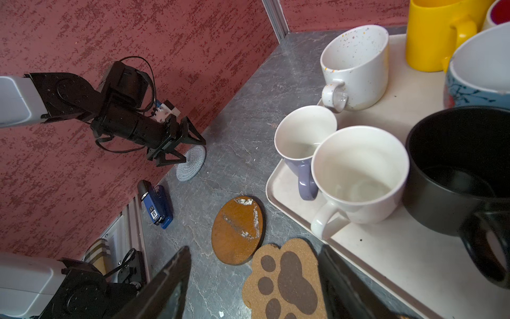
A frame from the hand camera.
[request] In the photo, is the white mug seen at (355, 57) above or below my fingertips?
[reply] above
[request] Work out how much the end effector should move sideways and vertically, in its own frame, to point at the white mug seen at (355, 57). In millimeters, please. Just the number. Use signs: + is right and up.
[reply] (183, 90)
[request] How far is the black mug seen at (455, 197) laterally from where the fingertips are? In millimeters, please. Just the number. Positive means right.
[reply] 152
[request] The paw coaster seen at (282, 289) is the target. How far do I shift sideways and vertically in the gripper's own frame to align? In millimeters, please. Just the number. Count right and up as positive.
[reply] (43, -170)
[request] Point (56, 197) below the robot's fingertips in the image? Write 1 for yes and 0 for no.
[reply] 0
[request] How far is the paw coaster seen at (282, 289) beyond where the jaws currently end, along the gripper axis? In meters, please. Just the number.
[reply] 0.076
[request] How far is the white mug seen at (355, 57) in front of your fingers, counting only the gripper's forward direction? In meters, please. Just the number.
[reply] 0.284
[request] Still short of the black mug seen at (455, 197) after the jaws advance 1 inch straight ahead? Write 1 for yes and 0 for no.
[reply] 1
